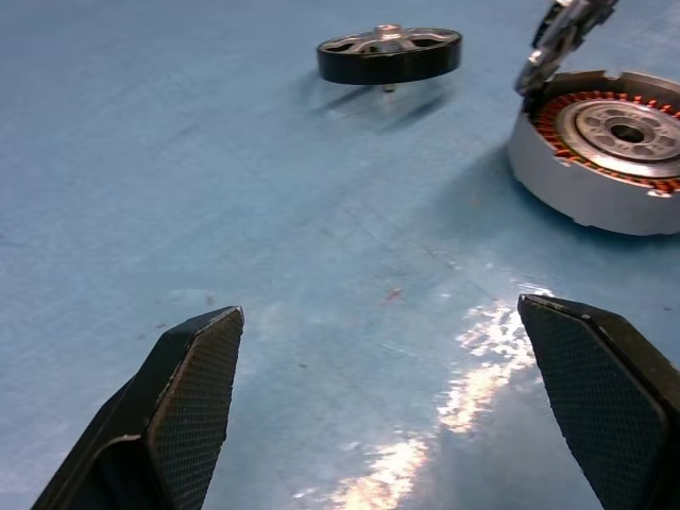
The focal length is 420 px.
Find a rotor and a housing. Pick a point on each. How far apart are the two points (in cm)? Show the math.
Rotor: pixel (390, 53), depth ≈ 21.6 cm
Housing: pixel (607, 143), depth ≈ 17.7 cm
Gap across the image ≈ 10.5 cm
Depth gap = 21.6 - 17.7 = 3.9 cm
Straight-line distance = √(gap across the image² + depth gap²) = √(10.5² + 3.9²) = 11.2 cm
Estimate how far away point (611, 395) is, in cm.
7.0
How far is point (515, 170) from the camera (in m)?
0.197
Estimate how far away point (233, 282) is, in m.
0.170
